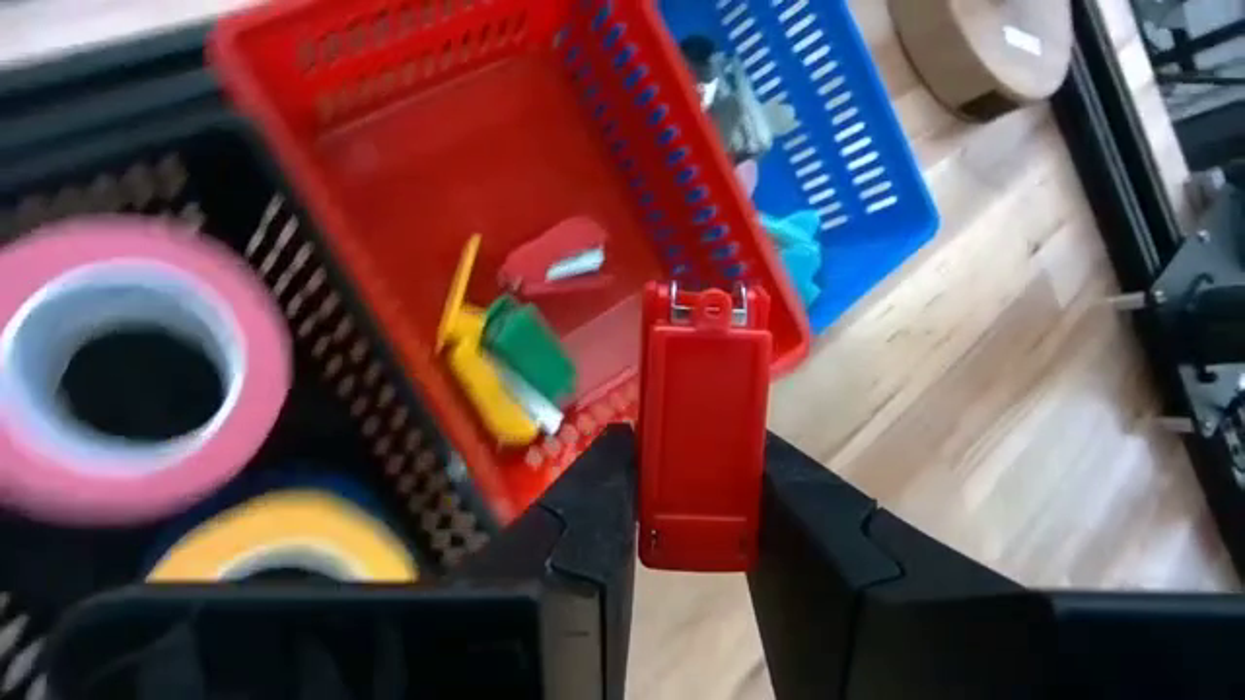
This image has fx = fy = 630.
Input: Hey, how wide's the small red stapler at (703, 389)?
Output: approximately 0.7 inches
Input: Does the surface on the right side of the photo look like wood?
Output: Yes, it has a light wood grain.
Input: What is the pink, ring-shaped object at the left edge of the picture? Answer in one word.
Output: Tape
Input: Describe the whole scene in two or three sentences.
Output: A black gripper holds a red object above a light wooden surface. Behind it are a red basket with small staplers inside and a blue basket with assorted items. On the left, a dark basket holds rolls of tape, including a pink one and a yellow-orange one.
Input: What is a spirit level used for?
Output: A spirit level is used to check whether a surface is perfectly horizontal or vertical.
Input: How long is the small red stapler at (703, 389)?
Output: approximately 1.6 inches
